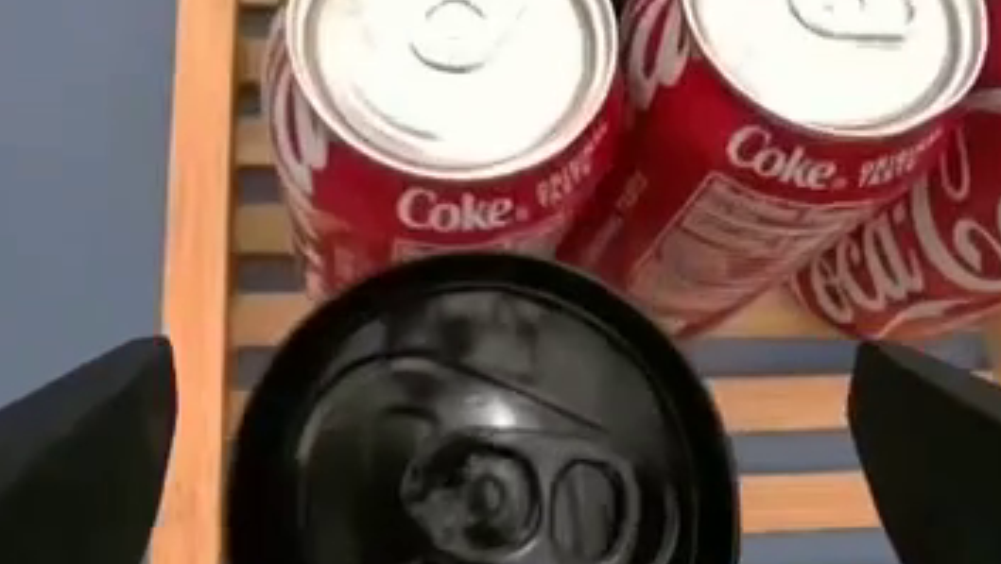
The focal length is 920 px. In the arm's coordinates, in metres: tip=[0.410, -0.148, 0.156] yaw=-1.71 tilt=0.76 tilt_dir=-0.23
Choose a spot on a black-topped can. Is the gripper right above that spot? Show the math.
Black-topped can: pixel (483, 491)
Where the gripper would land: (523, 382)
Error right in the picture ≈ -0.005 m
Error up in the picture ≈ -0.013 m
Picture right, in the arm's axes = (cos(yaw), sin(yaw)) = (cos(-1.71), sin(-1.71)) = (-0.139, -0.990)
Picture up, in the arm's axes = (-sin(yaw), cos(yaw)) = (0.990, -0.139)
Move = error right × picture right + error up × picture up = -0.005 × (-0.139, -0.990) + (-0.013) × (0.990, -0.139) = (-0.012, 0.007) m
Goal = tip + move = (0.410, -0.148) + (-0.012, 0.007) = (0.398, -0.141) m
Length of the move = √((-0.012)² + 0.007²) = 0.014 m
Lined up (within 0.02 m)? 0.014 < 0.02, so yes
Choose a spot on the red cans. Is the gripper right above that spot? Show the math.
Red cans: pixel (636, 80)
Where the gripper would land: (523, 382)
Error right in the picture ≈ 0.029 m
Error up in the picture ≈ 0.065 m
Picture right, in the arm's axes = (cos(yaw), sin(yaw)) = (cos(-1.71), sin(-1.71)) = (-0.139, -0.990)
Picture up, in the arm's axes = (-sin(yaw), cos(yaw)) = (0.990, -0.139)
Move = error right × picture right + error up × picture up = 0.029 × (-0.139, -0.990) + 0.065 × (0.990, -0.139) = (0.060, -0.038) m
Goal = tip + move = (0.410, -0.148) + (0.060, -0.038) = (0.470, -0.186) m
Length of the move = √(0.060² + (-0.038)²) = 0.071 m
Lined up (within 0.02 m)? 0.071 ≥ 0.02, so no
